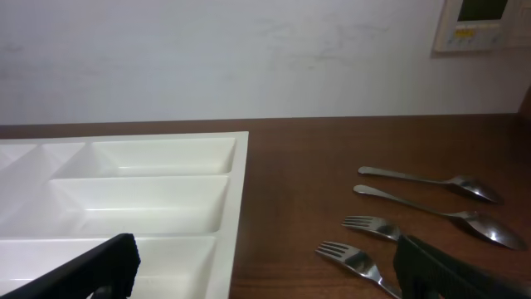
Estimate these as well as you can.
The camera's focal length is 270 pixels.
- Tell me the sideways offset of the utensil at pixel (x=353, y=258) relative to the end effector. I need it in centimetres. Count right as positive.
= 9.1
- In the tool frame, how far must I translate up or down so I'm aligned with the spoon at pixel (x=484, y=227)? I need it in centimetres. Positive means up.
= -13.8
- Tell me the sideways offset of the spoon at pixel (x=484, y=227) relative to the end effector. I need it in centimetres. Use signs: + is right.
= 25.3
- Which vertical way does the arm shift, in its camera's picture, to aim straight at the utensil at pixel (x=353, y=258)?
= down
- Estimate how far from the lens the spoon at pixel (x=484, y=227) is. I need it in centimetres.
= 30.6
